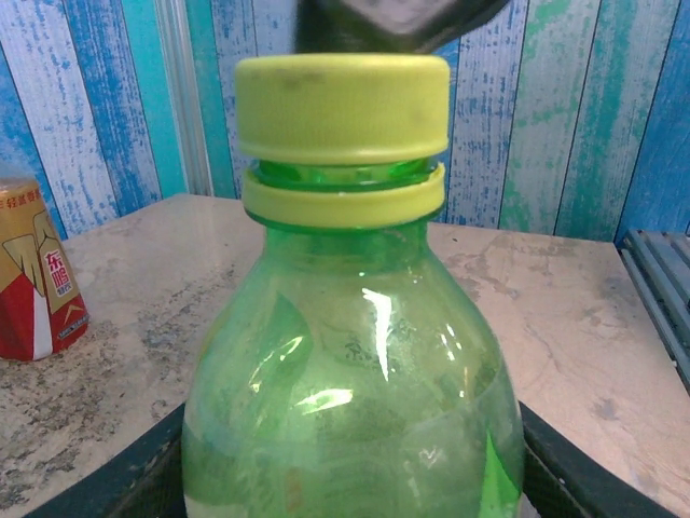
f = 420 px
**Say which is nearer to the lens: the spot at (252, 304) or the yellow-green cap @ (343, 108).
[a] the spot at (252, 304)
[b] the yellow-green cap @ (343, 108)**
b

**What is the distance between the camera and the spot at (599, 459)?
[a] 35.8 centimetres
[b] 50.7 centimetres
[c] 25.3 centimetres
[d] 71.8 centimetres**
c

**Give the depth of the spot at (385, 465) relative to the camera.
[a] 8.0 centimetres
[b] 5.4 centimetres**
b

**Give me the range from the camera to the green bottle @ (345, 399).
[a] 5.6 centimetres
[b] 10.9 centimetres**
a

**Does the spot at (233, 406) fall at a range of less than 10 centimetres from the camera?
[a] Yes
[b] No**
a

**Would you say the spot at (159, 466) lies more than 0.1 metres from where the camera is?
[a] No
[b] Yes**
a

